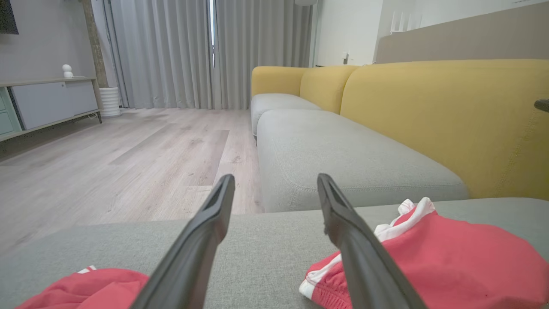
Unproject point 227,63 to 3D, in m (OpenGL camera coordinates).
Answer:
(-0.725, 1.544, -3.205)

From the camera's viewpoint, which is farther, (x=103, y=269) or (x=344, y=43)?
(x=344, y=43)

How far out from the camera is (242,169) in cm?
137.0

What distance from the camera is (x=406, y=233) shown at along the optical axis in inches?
10.42

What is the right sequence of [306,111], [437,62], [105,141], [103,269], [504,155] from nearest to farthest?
1. [103,269]
2. [504,155]
3. [437,62]
4. [306,111]
5. [105,141]

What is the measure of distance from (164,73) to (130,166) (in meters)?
2.386

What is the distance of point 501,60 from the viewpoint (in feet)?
1.974

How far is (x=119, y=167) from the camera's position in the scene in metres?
1.323

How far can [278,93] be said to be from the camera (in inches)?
103.00

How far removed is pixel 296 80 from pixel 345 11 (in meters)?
0.849

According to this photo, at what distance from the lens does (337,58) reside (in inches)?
90.49

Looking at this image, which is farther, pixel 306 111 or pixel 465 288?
pixel 306 111

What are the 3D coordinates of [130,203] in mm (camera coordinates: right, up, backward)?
(-683, -187, -979)

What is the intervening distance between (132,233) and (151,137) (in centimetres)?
189.2

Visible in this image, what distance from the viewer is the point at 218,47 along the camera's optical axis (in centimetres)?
310.6

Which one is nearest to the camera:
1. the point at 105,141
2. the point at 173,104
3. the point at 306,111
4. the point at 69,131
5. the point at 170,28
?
the point at 306,111

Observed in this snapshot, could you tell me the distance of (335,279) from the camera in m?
0.187

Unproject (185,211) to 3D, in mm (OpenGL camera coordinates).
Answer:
(-404, -213, -941)

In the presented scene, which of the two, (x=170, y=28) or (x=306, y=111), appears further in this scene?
(x=170, y=28)

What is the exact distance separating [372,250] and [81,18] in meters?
3.693

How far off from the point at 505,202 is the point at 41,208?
5.405 ft

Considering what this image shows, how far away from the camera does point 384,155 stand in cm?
66.8

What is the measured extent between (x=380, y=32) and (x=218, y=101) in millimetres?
2510
